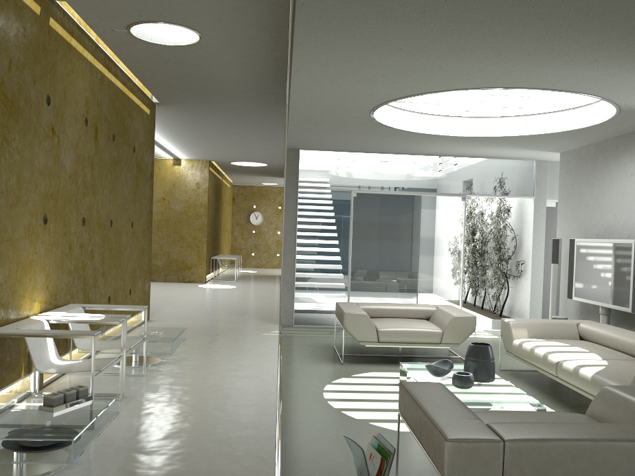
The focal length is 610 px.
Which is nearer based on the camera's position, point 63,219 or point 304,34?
point 304,34

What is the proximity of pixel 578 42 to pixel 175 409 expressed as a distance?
390 centimetres

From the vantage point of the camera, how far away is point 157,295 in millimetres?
12931

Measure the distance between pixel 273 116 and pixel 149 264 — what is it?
3073mm

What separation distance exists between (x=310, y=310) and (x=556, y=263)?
3.61 m

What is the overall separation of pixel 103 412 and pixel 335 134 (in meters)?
5.03

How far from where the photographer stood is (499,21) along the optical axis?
11.9ft

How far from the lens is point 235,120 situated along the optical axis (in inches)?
410

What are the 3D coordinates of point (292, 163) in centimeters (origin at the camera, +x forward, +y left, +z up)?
(931, 38, 114)

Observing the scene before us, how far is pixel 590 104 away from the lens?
661 cm

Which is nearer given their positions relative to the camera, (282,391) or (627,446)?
(627,446)

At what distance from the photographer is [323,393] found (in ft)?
17.6

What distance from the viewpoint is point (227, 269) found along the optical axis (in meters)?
22.8

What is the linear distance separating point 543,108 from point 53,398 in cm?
600

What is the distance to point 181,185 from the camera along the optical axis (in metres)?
16.3

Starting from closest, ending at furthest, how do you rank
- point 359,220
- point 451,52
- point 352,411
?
1. point 451,52
2. point 352,411
3. point 359,220

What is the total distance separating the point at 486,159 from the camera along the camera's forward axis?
31.1ft

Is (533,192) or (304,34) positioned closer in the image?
(304,34)

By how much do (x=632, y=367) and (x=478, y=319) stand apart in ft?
17.9

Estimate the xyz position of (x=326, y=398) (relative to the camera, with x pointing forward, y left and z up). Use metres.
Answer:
(5.20, -0.07, -1.38)

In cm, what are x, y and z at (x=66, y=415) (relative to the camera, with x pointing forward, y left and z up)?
(353, 145, -103)

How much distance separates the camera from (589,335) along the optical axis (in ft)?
19.9

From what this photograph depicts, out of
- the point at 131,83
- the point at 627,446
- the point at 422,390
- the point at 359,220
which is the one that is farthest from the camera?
the point at 359,220
